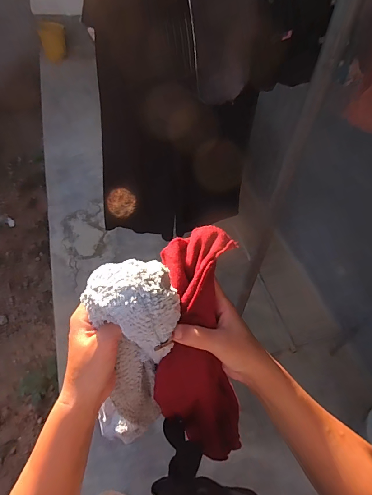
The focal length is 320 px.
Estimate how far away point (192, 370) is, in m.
0.37
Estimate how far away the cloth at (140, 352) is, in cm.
37.6
